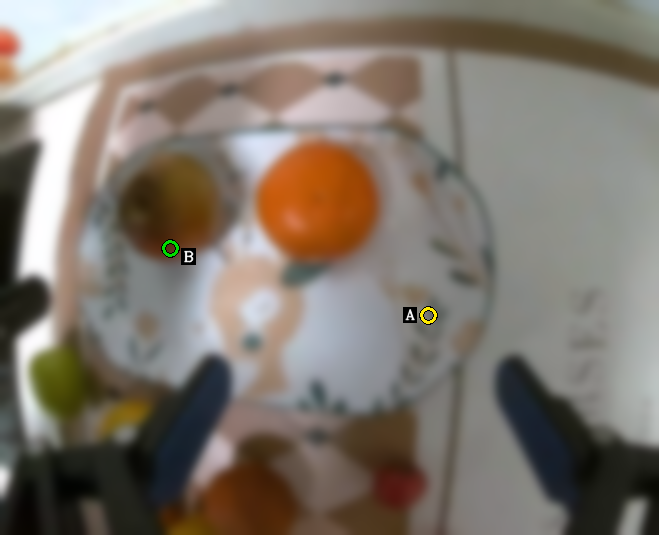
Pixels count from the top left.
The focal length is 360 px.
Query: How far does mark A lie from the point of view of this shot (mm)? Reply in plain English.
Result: Close to 192 mm.
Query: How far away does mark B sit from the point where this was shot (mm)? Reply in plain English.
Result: Looks like 186 mm.
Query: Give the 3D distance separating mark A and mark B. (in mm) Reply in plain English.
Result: ~147 mm
